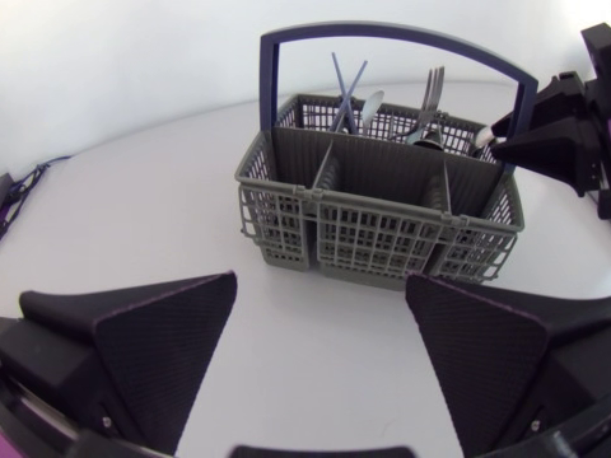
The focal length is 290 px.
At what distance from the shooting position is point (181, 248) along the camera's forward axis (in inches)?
12.38

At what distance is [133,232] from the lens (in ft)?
1.092

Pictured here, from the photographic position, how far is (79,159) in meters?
0.462

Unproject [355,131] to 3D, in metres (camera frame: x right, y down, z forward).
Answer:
(0.048, -0.093, 0.262)

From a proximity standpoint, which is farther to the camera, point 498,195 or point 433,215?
point 498,195

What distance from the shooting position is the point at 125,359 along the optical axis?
0.052 metres

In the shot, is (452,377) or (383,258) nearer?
(452,377)

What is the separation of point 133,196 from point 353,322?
1.150 ft

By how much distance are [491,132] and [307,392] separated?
29.1 centimetres

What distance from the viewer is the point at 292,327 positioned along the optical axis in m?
0.254

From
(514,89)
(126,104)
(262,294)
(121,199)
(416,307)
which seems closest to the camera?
(416,307)

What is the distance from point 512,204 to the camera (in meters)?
0.182

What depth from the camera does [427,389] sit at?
0.206 meters

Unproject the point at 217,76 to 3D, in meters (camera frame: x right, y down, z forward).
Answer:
(-0.176, -0.290, 0.484)

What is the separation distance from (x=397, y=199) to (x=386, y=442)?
0.216 m

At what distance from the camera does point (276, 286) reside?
281mm

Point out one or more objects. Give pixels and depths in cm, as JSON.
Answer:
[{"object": "basket", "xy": [371, 223], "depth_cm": 20.4}]

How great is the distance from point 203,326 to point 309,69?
0.563 meters
